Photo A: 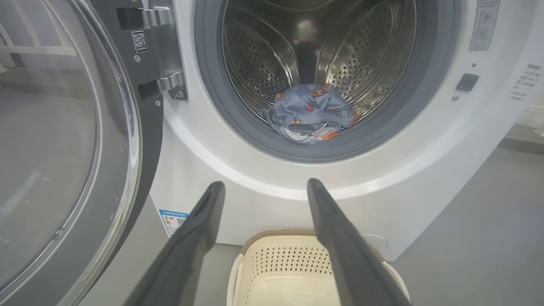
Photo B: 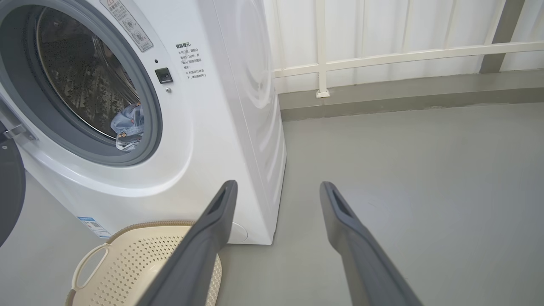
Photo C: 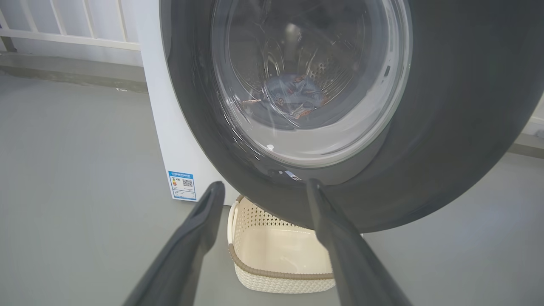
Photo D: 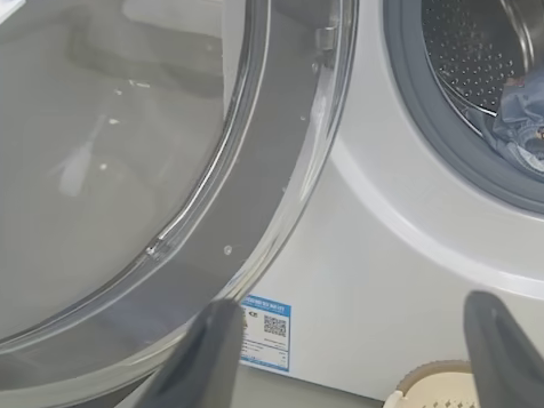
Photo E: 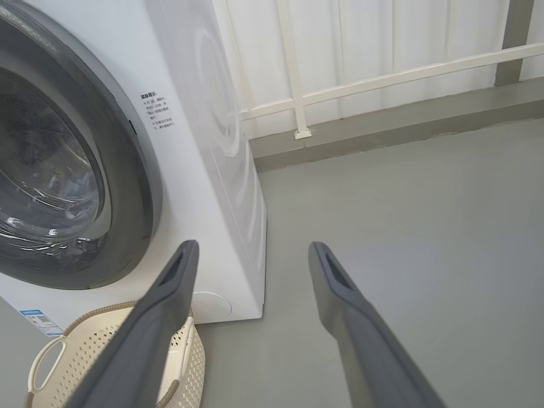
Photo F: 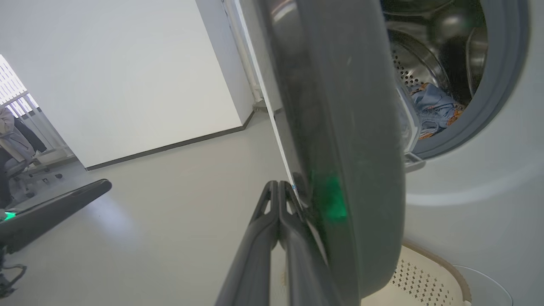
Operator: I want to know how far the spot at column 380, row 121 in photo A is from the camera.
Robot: 318 mm.
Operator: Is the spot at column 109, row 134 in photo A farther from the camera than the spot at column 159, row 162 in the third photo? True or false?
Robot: False.
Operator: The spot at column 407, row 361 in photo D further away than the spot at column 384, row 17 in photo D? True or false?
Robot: True.
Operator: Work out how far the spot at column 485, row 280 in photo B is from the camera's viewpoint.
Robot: 372 mm.
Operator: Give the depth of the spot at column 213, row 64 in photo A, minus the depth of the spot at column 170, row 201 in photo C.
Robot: -337 mm.
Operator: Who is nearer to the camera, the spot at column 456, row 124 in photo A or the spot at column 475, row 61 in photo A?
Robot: The spot at column 475, row 61 in photo A.
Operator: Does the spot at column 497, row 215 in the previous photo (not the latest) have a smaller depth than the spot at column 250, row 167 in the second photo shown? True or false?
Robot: False.
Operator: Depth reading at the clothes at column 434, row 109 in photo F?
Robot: 328 mm.
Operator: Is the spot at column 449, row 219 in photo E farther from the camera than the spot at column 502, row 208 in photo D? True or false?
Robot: True.
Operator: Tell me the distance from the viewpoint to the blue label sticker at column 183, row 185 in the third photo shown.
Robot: 562 mm.
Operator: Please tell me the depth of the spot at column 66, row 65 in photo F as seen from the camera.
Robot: 1349 mm.
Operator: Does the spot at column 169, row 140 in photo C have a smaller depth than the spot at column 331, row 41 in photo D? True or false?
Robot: False.
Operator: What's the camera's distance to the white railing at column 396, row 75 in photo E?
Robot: 1058 mm.
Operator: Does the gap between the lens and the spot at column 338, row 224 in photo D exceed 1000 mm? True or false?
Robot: False.
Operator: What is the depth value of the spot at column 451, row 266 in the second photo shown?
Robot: 408 mm.
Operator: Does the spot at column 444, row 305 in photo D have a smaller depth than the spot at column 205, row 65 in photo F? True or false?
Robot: True.
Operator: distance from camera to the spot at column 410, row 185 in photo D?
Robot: 470 mm.
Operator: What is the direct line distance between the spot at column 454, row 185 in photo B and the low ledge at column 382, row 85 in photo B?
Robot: 652 mm.
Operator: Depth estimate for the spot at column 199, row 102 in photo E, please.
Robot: 396 mm.
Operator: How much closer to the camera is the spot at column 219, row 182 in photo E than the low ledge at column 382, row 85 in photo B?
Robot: 625 mm.
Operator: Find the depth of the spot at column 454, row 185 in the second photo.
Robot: 569 mm.
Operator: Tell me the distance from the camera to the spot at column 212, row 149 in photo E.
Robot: 420 mm.
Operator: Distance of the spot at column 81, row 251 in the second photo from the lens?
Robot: 627 mm.
